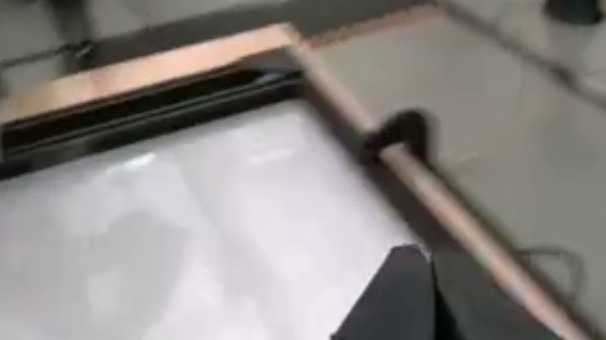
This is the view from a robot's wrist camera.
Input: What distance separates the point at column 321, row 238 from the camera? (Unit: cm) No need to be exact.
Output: About 54 cm
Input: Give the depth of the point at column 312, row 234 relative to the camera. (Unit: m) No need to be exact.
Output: About 0.54 m
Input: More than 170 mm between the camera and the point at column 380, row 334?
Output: No
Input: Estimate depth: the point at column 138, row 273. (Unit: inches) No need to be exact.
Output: About 21 in
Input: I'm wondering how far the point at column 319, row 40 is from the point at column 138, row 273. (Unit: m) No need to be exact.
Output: About 2.38 m
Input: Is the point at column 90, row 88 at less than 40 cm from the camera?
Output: No
